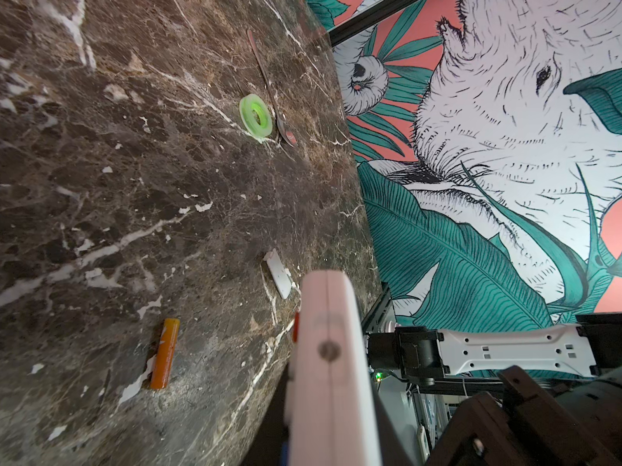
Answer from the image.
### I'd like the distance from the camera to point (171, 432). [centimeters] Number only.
19.8

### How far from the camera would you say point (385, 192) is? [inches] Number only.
30.9

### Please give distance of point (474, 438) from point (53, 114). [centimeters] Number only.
30.4

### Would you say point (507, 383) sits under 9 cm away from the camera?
No

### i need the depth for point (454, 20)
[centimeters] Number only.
65.7

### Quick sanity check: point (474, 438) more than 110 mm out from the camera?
Yes

